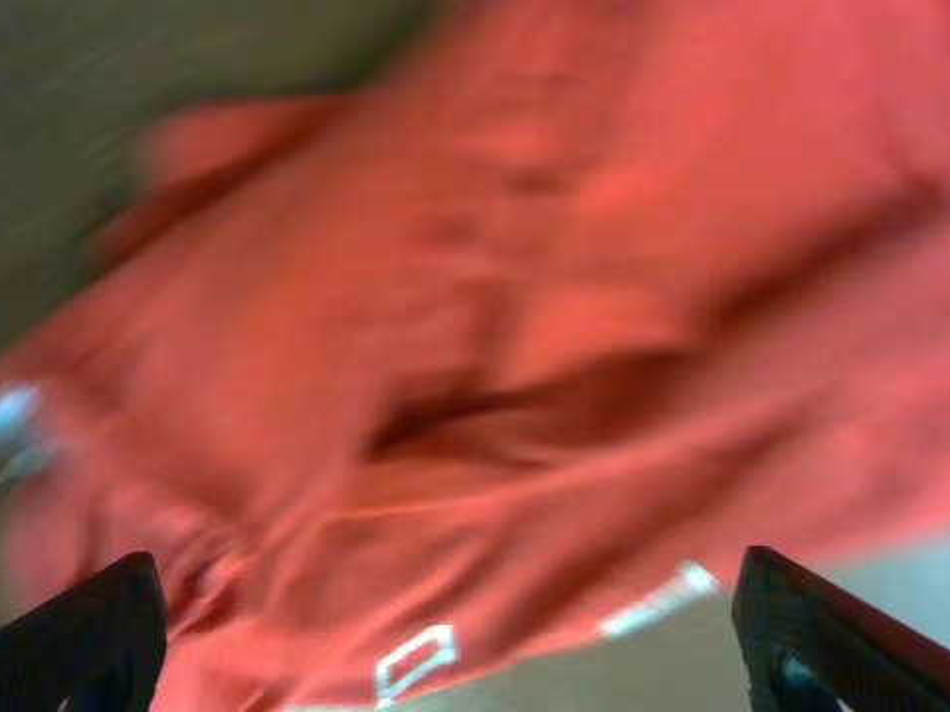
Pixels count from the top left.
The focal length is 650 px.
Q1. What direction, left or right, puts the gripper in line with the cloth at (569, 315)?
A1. right

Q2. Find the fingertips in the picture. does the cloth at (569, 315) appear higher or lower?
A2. higher

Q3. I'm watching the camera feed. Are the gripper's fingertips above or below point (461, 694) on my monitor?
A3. above

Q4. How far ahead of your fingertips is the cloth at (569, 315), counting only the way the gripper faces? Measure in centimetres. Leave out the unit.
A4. 15

